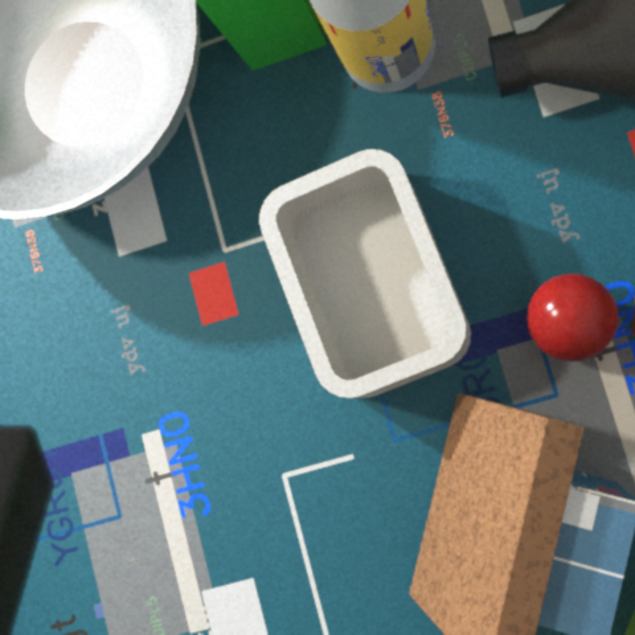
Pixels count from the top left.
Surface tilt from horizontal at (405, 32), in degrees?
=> 90
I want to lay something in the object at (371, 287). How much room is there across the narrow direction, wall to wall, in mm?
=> 60
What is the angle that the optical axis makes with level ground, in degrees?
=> 77
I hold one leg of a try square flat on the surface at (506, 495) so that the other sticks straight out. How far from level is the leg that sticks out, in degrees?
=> 23
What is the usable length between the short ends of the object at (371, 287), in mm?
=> 94
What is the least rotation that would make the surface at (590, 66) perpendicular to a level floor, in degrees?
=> 37
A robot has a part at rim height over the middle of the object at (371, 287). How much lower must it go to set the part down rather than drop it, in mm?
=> 38
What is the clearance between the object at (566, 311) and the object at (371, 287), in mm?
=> 29
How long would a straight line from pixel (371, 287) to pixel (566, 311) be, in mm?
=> 105
